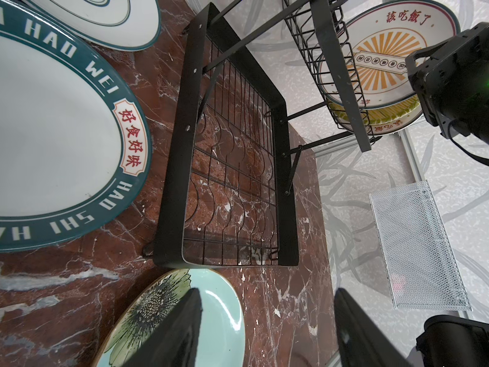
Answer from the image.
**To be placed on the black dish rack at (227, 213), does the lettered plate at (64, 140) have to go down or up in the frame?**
Down.

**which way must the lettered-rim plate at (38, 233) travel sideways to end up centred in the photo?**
Right.

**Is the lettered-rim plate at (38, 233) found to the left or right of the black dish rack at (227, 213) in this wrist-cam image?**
Left.

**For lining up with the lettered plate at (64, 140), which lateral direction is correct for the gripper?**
Left.

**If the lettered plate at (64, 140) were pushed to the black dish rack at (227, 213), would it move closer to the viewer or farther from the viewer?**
Farther.

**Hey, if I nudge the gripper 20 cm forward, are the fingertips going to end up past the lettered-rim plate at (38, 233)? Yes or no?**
Yes.

